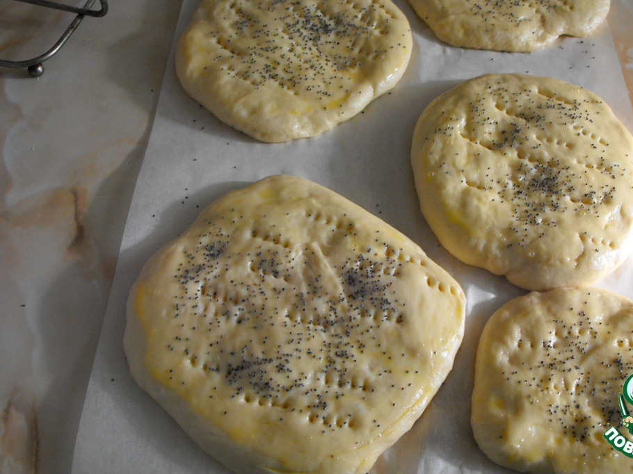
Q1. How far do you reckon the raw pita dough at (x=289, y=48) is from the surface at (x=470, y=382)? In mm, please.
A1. Roughly 218 millimeters.

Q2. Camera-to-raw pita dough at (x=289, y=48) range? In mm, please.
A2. Roughly 451 millimeters.

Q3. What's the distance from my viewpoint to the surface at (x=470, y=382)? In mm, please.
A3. Roughly 380 millimeters.

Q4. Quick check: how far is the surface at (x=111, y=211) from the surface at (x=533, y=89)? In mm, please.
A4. Roughly 250 millimeters.

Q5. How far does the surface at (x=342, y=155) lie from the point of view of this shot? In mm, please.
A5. Roughly 436 millimeters.

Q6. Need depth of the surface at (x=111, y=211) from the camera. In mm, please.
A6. Roughly 415 millimeters.

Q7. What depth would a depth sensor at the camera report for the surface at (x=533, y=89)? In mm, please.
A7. Roughly 445 millimeters.

